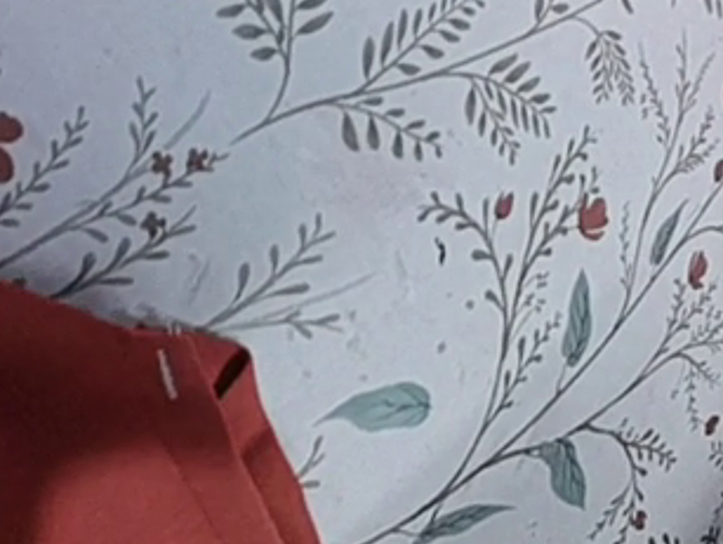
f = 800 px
closer to camera: the spot at (622, 201) or the spot at (382, 274)? Return JSON. -> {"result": "spot at (382, 274)"}
Please determine whether the spot at (17, 304) is closer to the camera than the spot at (326, 410). Return JSON. -> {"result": true}
How far does the spot at (281, 467) lie from the point of view of this shot? In cm, please. Return JSON. -> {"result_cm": 14.5}
How far away does the spot at (253, 314) sit from the point where this was shot? In cm, please. Return JSON. -> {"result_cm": 14.3}
Depth reading at the spot at (342, 385)? In cm, please. Return JSON. -> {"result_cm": 15.7}
Estimate how far the spot at (17, 304) lies from the spot at (342, 385) in the physical scene. In cm, please. Return JSON. -> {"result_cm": 6.7}
If you measured straight from the spot at (622, 201) to the spot at (326, 410) with a ruler, what would you get? In cm, please. Return JSON. -> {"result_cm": 9.9}
